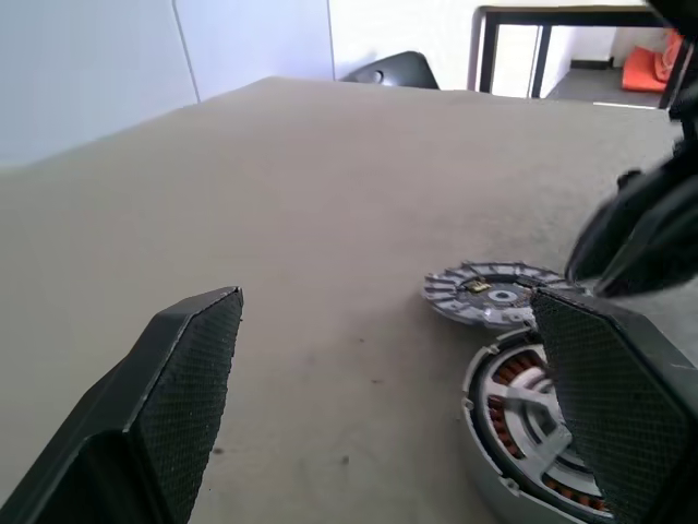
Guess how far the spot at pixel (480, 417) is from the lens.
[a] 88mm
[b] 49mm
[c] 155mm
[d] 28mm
c
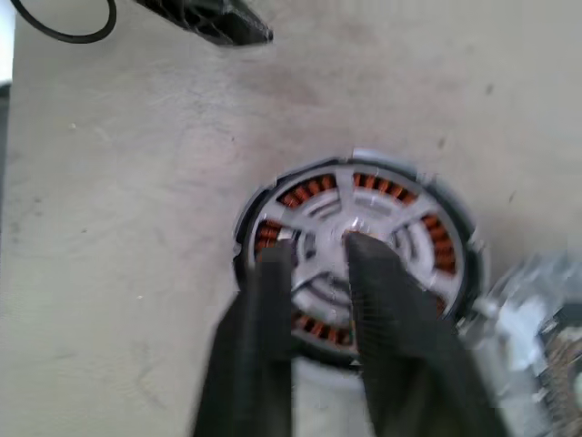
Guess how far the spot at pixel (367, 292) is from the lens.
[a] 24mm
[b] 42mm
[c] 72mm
c
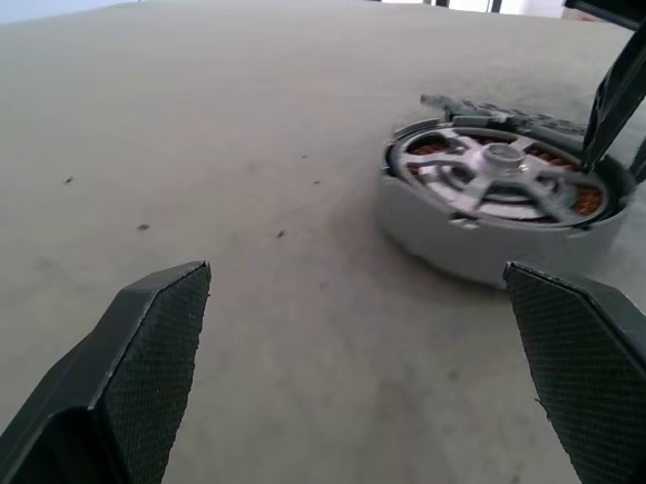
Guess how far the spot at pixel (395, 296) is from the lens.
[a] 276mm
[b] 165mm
b
